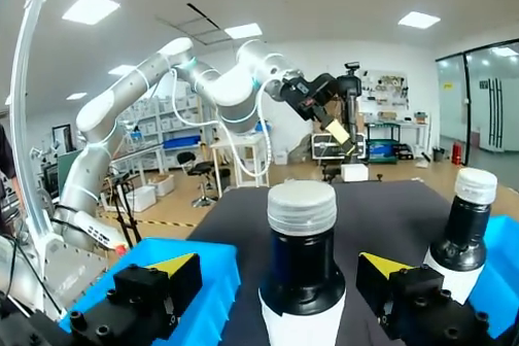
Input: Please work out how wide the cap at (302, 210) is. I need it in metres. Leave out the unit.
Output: 0.037
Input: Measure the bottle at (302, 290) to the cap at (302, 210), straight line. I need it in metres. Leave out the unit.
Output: 0.052
